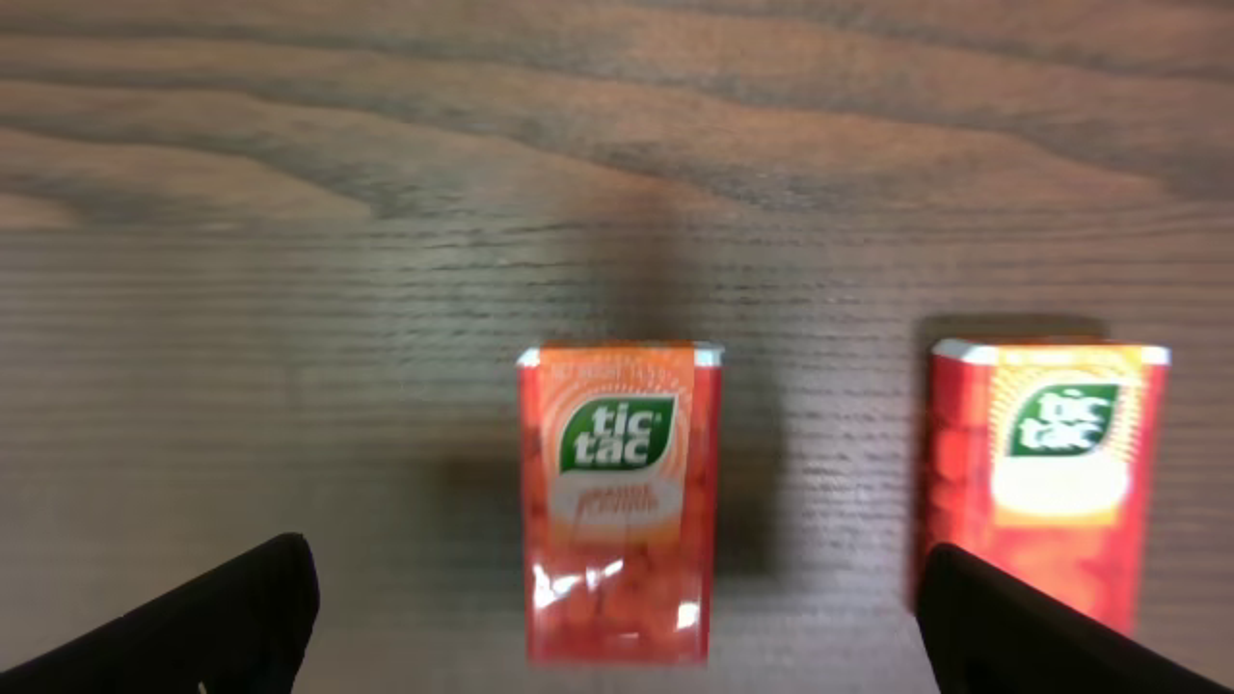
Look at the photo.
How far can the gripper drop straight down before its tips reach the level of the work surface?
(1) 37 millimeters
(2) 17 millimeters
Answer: (1)
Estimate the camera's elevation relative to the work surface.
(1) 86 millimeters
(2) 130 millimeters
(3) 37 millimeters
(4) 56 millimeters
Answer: (2)
